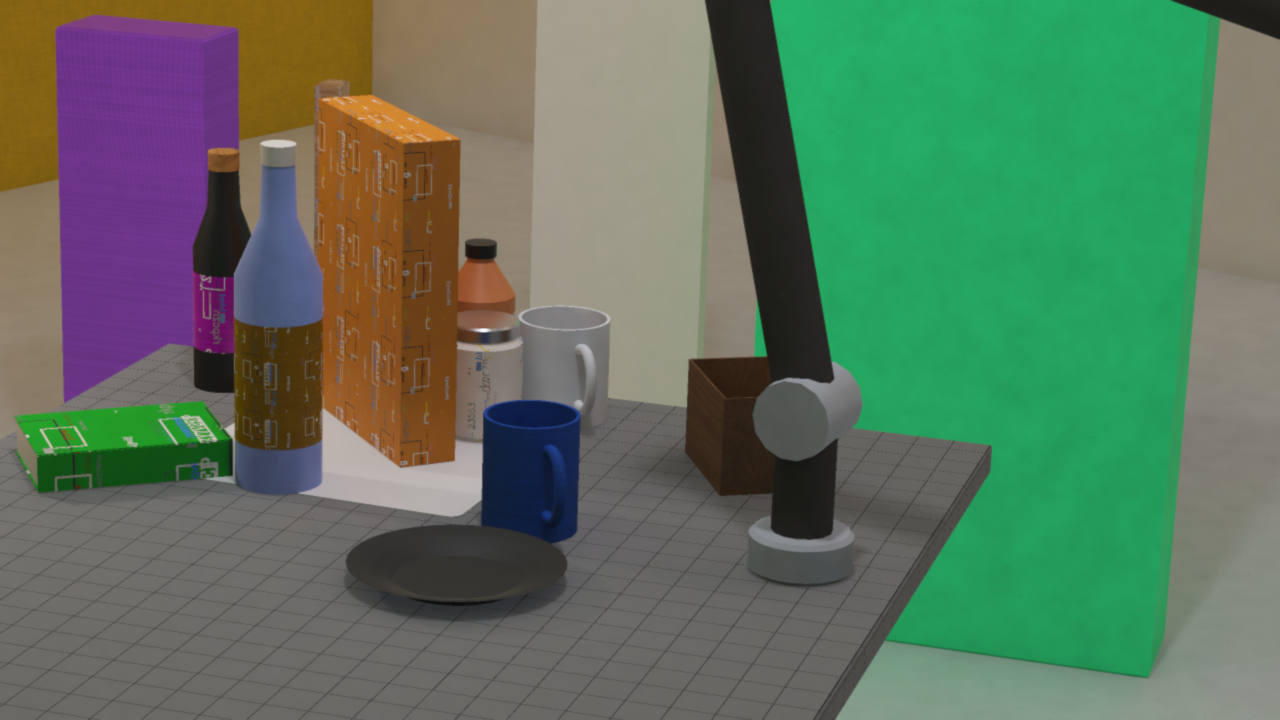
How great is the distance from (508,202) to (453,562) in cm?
390.0

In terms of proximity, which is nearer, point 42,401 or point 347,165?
point 347,165

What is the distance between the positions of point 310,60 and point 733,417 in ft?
14.74

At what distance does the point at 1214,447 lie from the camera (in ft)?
15.47

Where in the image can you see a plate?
[456,564]

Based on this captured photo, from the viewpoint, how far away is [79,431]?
2.54 m

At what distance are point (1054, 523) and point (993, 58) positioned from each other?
1.995ft

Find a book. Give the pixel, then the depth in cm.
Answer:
(123,446), 250.7 cm

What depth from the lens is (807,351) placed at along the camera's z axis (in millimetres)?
2300

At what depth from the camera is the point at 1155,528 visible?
369.7cm

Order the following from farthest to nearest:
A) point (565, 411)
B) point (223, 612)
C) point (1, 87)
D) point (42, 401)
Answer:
point (1, 87) → point (42, 401) → point (565, 411) → point (223, 612)

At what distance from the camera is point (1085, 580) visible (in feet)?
12.28

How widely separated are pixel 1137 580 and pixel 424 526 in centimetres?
156.9

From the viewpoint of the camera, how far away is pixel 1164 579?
3.80 m

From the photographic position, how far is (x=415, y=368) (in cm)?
256.3

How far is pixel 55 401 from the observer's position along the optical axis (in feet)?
15.55

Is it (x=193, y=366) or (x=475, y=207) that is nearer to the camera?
(x=193, y=366)

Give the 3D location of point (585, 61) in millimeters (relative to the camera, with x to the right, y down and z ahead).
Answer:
(-76, -418, 4058)

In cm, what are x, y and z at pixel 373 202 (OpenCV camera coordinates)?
(-23.7, -14.0, 257.6)
